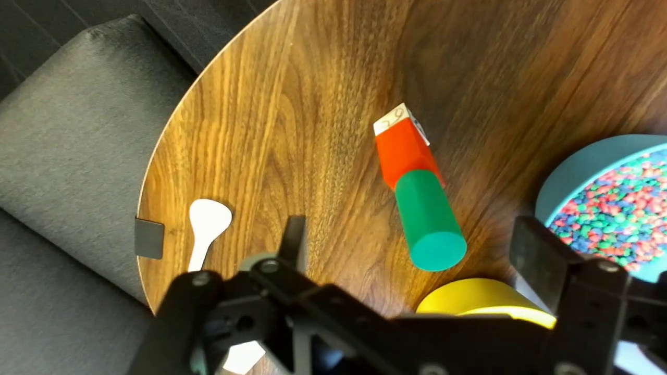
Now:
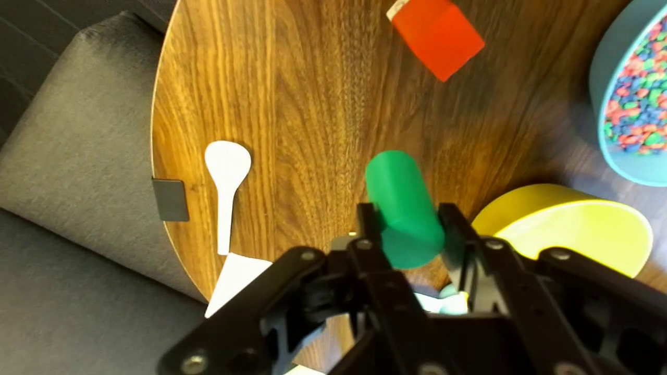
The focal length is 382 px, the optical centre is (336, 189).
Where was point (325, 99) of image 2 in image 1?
[308, 179]
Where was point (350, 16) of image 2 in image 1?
[343, 120]
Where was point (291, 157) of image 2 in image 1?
[268, 221]
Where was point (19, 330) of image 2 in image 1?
out of view
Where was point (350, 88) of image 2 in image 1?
[333, 175]
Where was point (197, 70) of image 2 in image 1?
[199, 137]
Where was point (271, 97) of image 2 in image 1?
[260, 170]
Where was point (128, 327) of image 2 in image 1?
[70, 326]
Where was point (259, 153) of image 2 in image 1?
[240, 213]
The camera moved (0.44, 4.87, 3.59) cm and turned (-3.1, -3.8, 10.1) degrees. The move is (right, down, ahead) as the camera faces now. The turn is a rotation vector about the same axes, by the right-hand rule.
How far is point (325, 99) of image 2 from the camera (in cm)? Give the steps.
Same point in image 1: (308, 179)
Lens distortion: small
Corrected for the turn = (308, 179) rotated by (3.1, 3.8, -10.1) degrees = (330, 161)
Disparity in y = 161 - 99 = 62 px
Pixels from centre = 161 - 189 = -28 px
Depth = (focal length × move down - pixels from centre × move ahead) / disparity = (382 × 4.87 - (-28) × 3.59) / 62 = (1860.34 - (-100.52)) / 62 = 1960.86 / 62 = 31.6 cm
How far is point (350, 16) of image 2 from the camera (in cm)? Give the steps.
Same point in image 1: (343, 120)
Lens distortion: small
Corrected for the turn = (343, 120) rotated by (3.1, 3.8, -10.1) degrees = (354, 96)
Disparity in y = 96 - 16 = 80 px
Pixels from centre = 96 - 189 = -93 px
Depth = (focal length × move down - pixels from centre × move ahead) / disparity = (382 × 4.87 - (-93) × 3.59) / 80 = (1860.34 - (-333.87)) / 80 = 2194.21 / 80 = 27.4 cm
